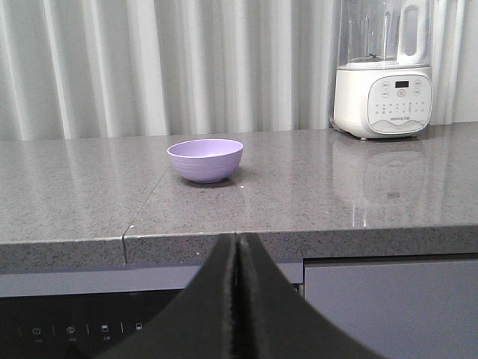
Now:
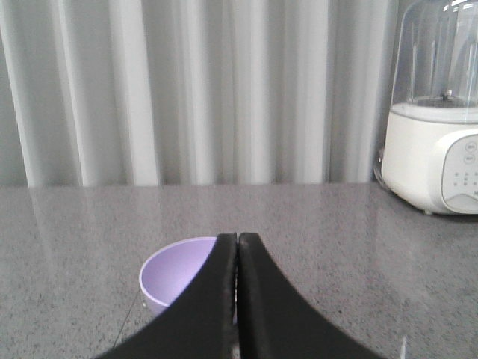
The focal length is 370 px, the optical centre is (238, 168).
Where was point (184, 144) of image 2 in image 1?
[185, 103]
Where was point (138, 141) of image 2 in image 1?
[150, 100]
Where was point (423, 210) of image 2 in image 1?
[360, 137]
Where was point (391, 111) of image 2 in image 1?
[338, 69]
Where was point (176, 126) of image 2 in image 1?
[179, 88]
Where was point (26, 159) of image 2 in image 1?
[63, 116]
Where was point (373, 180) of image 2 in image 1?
[329, 127]
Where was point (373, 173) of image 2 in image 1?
[329, 121]
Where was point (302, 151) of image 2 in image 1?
[276, 106]
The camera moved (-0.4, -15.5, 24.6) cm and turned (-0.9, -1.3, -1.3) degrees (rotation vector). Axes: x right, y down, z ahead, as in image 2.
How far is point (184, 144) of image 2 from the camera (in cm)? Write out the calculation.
In image 1: (185, 103)
Lens distortion: small
Without the rotation = (185, 103) rotated by (0.9, 1.3, 1.3) degrees = (195, 96)
Parallax in y = 96 - 144 = -48 px
Pixels from centre = 96 - 168 = -72 px
Depth = (focal length * move down - pixels from centre * move ahead) / parallax = (370 * (-15.5) - (-72) * 24.6) / (-48) = (-5735 - (-1771.2)) / (-48) = -3963.8 / (-48) = 82.6 cm
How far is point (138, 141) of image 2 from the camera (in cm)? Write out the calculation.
In image 1: (150, 100)
Lens distortion: small
Without the rotation = (150, 100) rotated by (0.9, 1.3, 1.3) degrees = (160, 92)
Parallax in y = 92 - 141 = -49 px
Pixels from centre = 92 - 168 = -76 px
Depth = (focal length * move down - pixels from centre * move ahead) / parallax = (370 * (-15.5) - (-76) * 24.6) / (-49) = (-5735 - (-1869.6)) / (-49) = -3865.4 / (-49) = 78.9 cm
